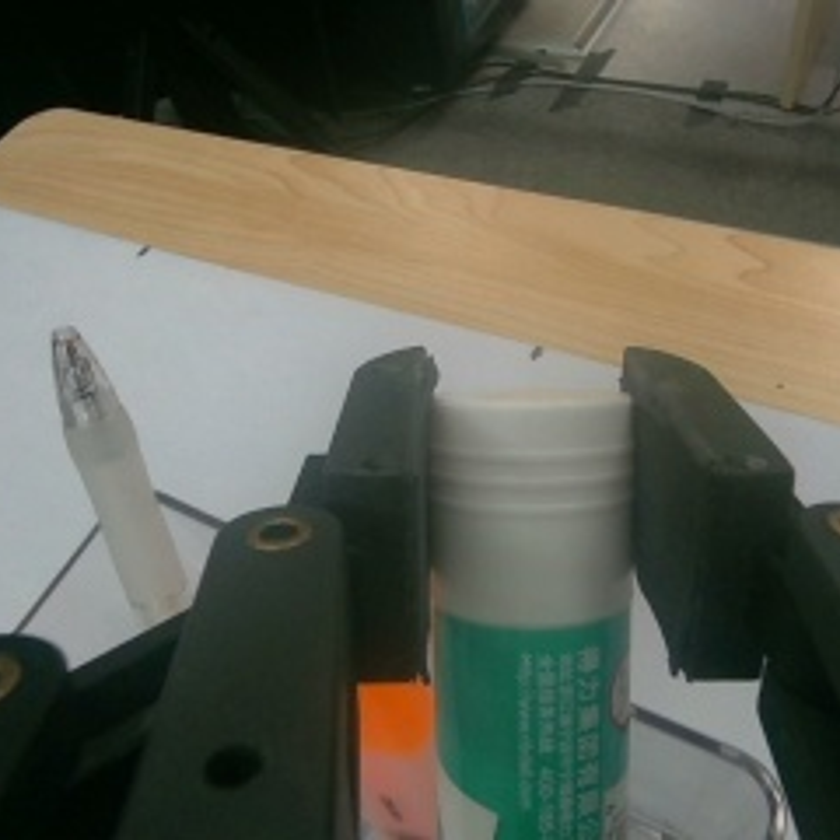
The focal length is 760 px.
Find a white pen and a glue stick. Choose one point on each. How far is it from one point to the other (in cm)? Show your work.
White pen: at (99, 425), depth ≈ 13.2 cm
Glue stick: at (530, 446), depth ≈ 9.0 cm
Difference across the image ≈ 7.2 cm
Depth difference = 13.2 - 9.0 = 4.2 cm
Total distance = √(difference across the image² + depth difference²) = √(7.2² + 4.2²) = 8.3 cm
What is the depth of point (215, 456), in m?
0.280
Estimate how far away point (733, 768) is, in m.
0.107
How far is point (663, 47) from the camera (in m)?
1.582
